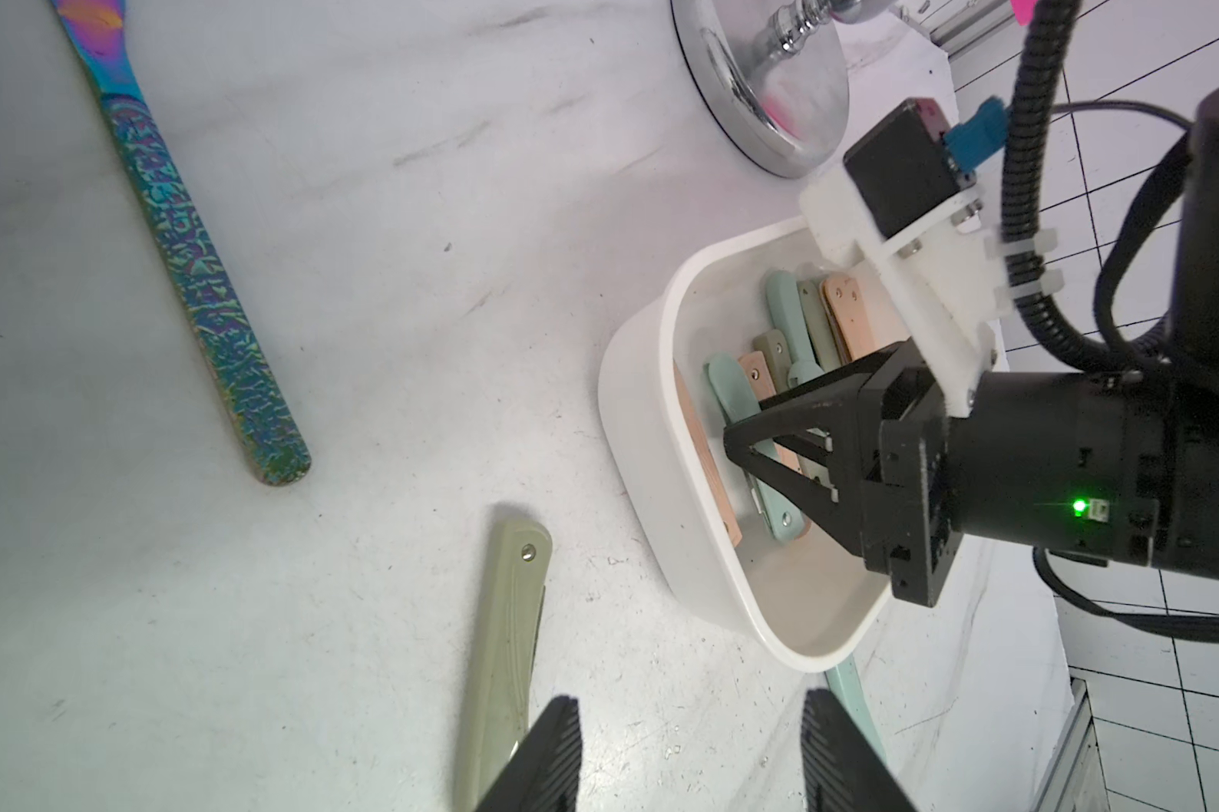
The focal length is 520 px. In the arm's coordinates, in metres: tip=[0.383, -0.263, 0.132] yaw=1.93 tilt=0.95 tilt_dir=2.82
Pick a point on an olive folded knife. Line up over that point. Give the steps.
Olive folded knife: at (505, 660)
Where the gripper would land: (672, 713)
Offset right in the image ≈ 0.014 m, ignoring height (the point only appears left of the landing spot because of the viewpoint)
Offset up in the image ≈ -0.009 m, ignoring height (the point only appears above the landing spot because of the viewpoint)
Image right, in the arm's axes = (cos(yaw), sin(yaw)) = (cos(1.93), sin(1.93)) = (-0.352, 0.936)
Image up, in the arm's axes = (-sin(yaw), cos(yaw)) = (-0.936, -0.352)
Move = offset right × image right + offset up × image up = 0.014 × (-0.352, 0.936) + (-0.009) × (-0.936, -0.352) = (0.003, 0.016) m
Goal = tip + move = (0.383, -0.263) + (0.003, 0.016) = (0.386, -0.247) m
Length of the move = √(0.003² + 0.016²) = 0.016 m
Lined up to begin with (within 0.02 m)? 0.016 < 0.02, so yes
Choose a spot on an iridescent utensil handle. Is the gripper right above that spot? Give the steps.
Iridescent utensil handle: at (189, 254)
Where the gripper would land: (672, 713)
Offset right in the image ≈ -0.083 m
Offset up in the image ≈ 0.101 m
Image right, in the arm's axes = (cos(yaw), sin(yaw)) = (cos(1.93), sin(1.93)) = (-0.352, 0.936)
Image up, in the arm's axes = (-sin(yaw), cos(yaw)) = (-0.936, -0.352)
Move = offset right × image right + offset up × image up = -0.083 × (-0.352, 0.936) + 0.101 × (-0.936, -0.352) = (-0.065, -0.113) m
Goal = tip + move = (0.383, -0.263) + (-0.065, -0.113) = (0.318, -0.376) m
Length of the move = √((-0.065)² + (-0.113)²) = 0.130 m
Lined up (within 0.02 m)? 0.130 ≥ 0.02, so no
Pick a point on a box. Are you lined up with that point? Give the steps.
Box: at (626, 404)
Where the gripper would land: (672, 713)
Offset right in the image ≈ 0.043 m, ignoring height (the point only appears left of the landing spot because of the viewpoint)
Offset up in the image ≈ 0.075 m
Image right, in the arm's axes = (cos(yaw), sin(yaw)) = (cos(1.93), sin(1.93)) = (-0.352, 0.936)
Image up, in the arm's axes = (-sin(yaw), cos(yaw)) = (-0.936, -0.352)
Move = offset right × image right + offset up × image up = 0.043 × (-0.352, 0.936) + 0.075 × (-0.936, -0.352) = (-0.085, 0.014) m
Goal = tip + move = (0.383, -0.263) + (-0.085, 0.014) = (0.298, -0.249) m
Length of the move = √((-0.085)² + 0.014²) = 0.086 m
Lined up (within 0.02 m)? 0.086 ≥ 0.02, so no
